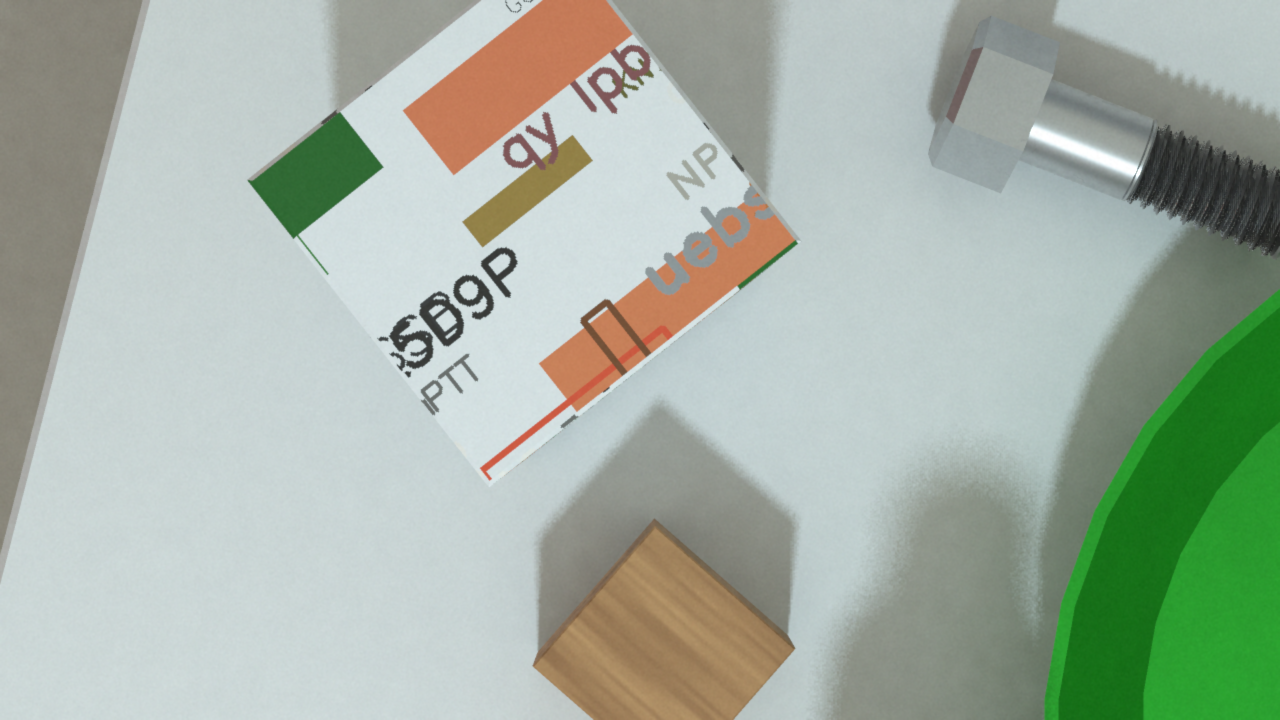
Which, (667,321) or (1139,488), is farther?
(1139,488)

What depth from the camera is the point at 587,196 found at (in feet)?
2.03

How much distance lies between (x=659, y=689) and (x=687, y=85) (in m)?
0.14

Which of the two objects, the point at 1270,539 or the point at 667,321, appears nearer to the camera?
the point at 667,321

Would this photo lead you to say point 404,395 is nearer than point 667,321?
No

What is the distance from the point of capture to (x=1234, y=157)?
0.79m

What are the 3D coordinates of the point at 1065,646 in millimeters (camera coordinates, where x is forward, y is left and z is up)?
(766, -91, -61)

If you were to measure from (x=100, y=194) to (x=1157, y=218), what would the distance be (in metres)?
0.24

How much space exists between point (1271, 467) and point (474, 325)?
257 millimetres

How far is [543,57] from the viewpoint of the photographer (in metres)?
0.62

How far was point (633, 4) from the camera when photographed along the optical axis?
0.81 m

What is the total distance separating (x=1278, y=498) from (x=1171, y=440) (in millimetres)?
46

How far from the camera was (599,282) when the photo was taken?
2.028 feet

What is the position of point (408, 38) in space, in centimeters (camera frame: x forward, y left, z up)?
(81.2, 5.2, 7.3)

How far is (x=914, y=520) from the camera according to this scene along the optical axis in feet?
2.66

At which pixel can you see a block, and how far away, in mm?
(663, 640), 771 mm

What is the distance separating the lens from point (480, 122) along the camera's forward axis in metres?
0.62

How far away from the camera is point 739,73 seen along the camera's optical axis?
812mm
